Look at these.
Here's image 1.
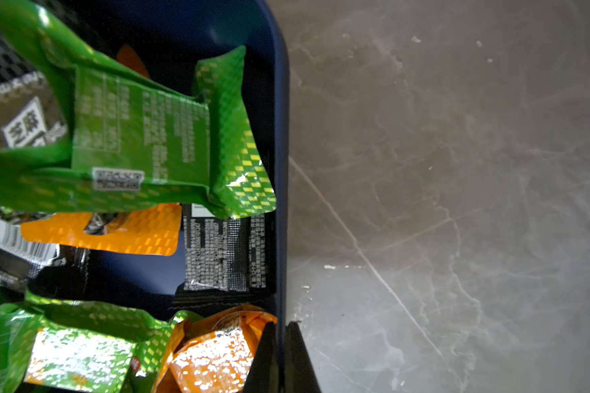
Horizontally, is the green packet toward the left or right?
Left
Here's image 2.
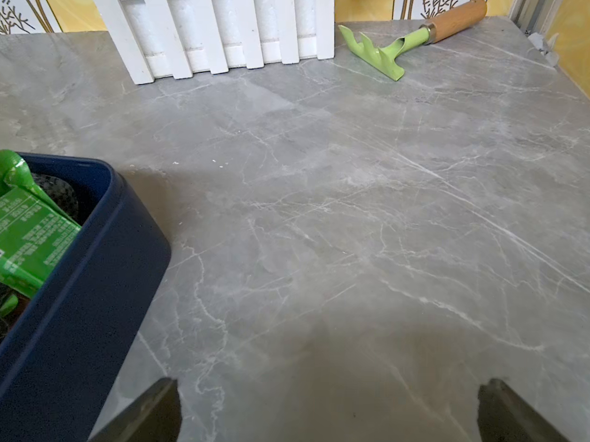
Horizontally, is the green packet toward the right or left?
Left
